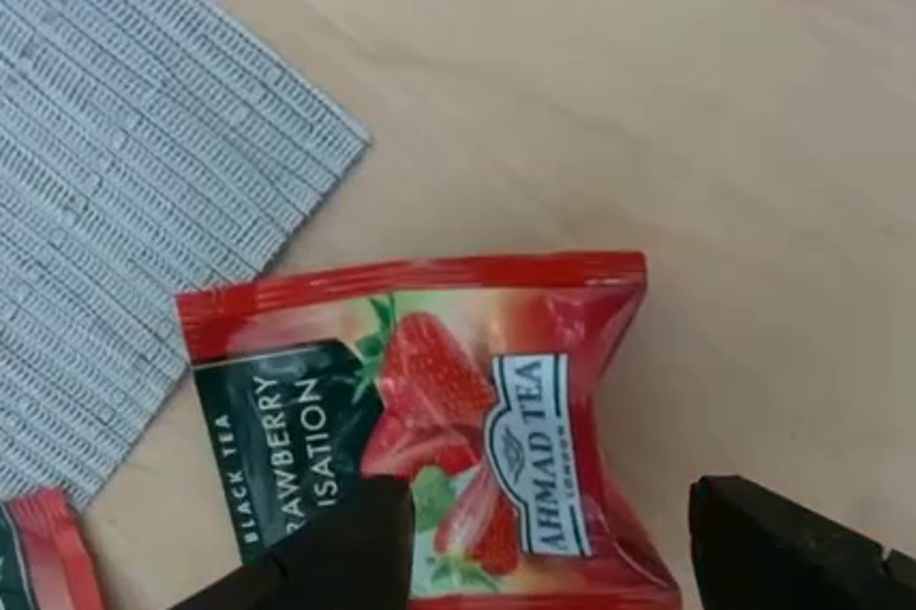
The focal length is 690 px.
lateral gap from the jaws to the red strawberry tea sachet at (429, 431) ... left by 20 mm
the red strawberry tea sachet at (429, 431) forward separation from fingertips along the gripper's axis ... 10 mm
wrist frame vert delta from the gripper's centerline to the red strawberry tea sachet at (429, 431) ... up by 5 mm
